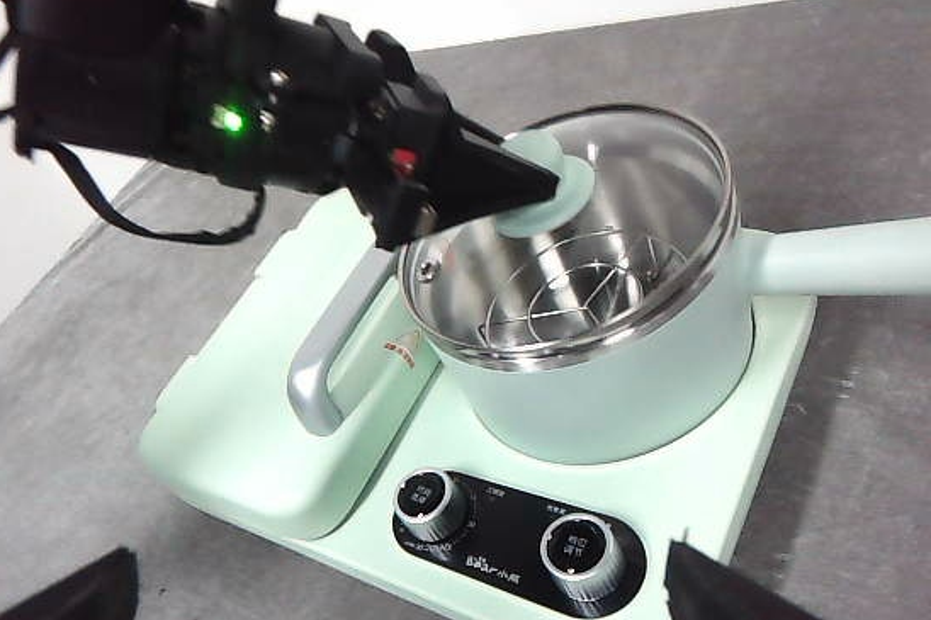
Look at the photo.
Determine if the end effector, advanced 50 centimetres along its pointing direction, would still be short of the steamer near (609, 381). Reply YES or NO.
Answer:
NO.
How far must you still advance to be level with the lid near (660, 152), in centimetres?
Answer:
About 27.1 centimetres.
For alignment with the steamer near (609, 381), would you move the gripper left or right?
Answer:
Right.
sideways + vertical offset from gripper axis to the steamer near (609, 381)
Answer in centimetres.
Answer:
Right by 8.8 centimetres, down by 4.4 centimetres.
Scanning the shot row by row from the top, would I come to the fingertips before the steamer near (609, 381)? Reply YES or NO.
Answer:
NO.
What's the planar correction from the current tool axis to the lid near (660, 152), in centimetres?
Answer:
Right by 12.1 centimetres, up by 4.4 centimetres.
